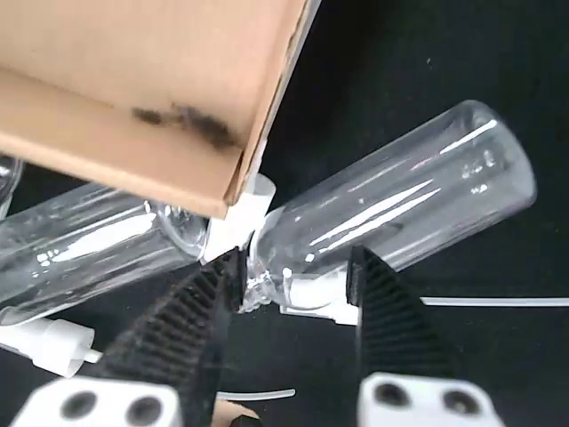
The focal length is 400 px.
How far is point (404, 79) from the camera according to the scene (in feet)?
0.493

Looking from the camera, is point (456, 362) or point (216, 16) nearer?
point (456, 362)

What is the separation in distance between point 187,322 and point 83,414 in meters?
0.031

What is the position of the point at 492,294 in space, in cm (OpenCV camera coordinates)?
(9.9, 4.0, 18.8)

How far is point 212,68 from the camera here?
146 mm

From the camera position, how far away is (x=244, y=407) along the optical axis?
219 mm

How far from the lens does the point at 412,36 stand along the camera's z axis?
0.145 meters

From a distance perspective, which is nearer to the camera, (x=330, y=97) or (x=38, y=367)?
(x=330, y=97)

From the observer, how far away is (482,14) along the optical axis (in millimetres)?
141

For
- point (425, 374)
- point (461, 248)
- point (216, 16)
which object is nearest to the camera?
point (425, 374)

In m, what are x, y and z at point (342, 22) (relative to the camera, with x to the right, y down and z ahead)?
(0.022, -0.065, 0.143)

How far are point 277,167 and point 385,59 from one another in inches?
2.24

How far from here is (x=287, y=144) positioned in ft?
0.527

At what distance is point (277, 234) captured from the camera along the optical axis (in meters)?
0.143

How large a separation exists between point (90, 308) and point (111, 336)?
0.76 inches

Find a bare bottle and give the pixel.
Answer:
[400, 205]

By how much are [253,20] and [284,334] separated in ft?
0.461

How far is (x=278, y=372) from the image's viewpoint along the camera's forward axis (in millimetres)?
209
